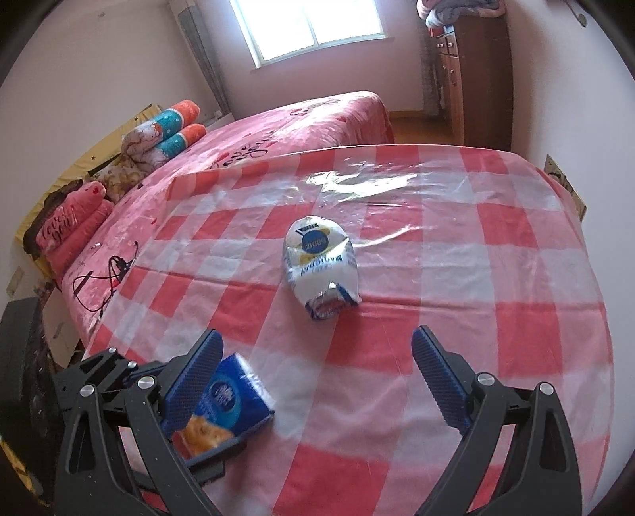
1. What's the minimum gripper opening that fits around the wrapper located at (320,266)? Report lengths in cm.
Around 5.5 centimeters, I'd say.
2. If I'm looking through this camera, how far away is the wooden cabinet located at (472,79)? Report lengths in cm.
The camera is 78.5 centimeters from the wooden cabinet located at (472,79).
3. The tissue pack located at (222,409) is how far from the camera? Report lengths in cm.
The depth is 13.2 centimeters.
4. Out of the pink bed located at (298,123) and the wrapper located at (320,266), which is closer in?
The closer one is the wrapper.
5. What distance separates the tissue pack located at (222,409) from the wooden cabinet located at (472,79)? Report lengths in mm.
Approximately 1473 millimeters.
